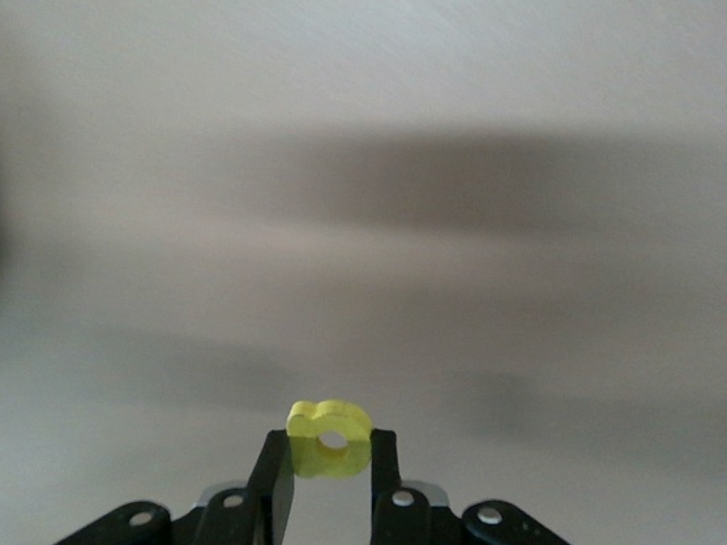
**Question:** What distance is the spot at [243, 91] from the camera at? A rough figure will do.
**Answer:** About 162 mm

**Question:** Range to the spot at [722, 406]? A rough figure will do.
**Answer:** About 182 mm

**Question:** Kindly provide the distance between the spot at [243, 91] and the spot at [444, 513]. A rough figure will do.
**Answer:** About 136 mm

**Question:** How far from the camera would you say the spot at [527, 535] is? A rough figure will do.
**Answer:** About 103 mm

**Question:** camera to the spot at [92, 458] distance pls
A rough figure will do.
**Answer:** About 234 mm

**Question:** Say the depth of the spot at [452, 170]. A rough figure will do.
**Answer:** About 163 mm

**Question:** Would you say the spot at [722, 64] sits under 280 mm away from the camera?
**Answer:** Yes

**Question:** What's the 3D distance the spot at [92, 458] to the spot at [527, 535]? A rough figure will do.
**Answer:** About 210 mm

